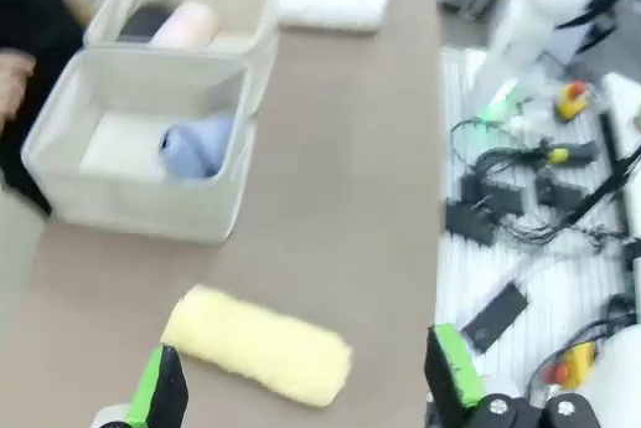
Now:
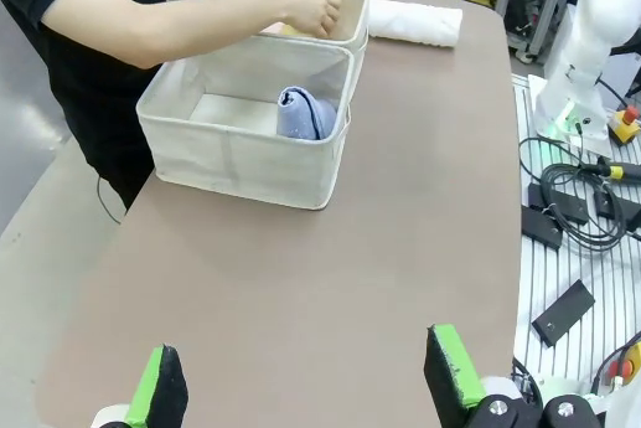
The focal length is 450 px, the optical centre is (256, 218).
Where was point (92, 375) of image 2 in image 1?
[19, 424]
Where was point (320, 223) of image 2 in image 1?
[225, 255]
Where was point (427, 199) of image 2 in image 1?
[340, 216]
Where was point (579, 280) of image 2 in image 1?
[513, 280]
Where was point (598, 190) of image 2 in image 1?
[540, 175]
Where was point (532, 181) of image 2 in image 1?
[466, 171]
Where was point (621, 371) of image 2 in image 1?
[556, 377]
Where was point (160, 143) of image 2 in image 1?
[54, 187]
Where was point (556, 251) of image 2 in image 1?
[491, 248]
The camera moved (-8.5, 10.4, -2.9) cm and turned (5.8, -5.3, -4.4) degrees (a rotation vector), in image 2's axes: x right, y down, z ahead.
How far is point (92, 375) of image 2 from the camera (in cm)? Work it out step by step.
Same point in image 1: (19, 424)
Lens distortion: too large to triangulate
Depth ≈ 54.1 cm
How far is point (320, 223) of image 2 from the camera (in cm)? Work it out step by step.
Same point in image 1: (225, 255)
Lens distortion: small
With the camera's turn undone = (225, 255) rotated by (-5.8, 5.3, 4.4) degrees = (262, 300)
Disparity in y = 300 − 223 = 77 px
Pixels from centre = 300 − 218 = 82 px
Depth = (focal length × move down − pixels from centre × move ahead) ÷ disparity = (450 × 10.4 − 82 × (-2.9)) ÷ 77 = (4680 − (-237.8)) ÷ 77 = 4917.8 ÷ 77 = 63.9 cm
